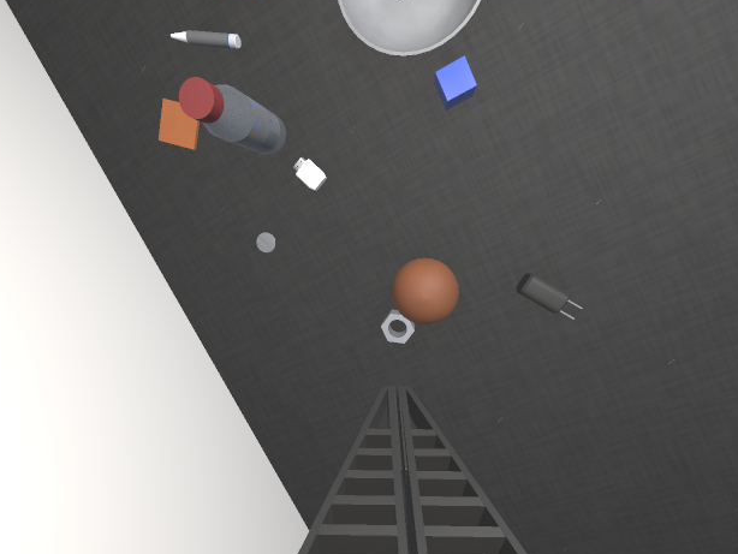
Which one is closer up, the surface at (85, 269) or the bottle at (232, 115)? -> bottle at (232, 115)
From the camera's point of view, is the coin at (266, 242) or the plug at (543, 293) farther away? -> coin
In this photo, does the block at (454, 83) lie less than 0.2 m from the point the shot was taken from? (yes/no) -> No.
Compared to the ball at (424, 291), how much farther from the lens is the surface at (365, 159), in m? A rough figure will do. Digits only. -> 0.05
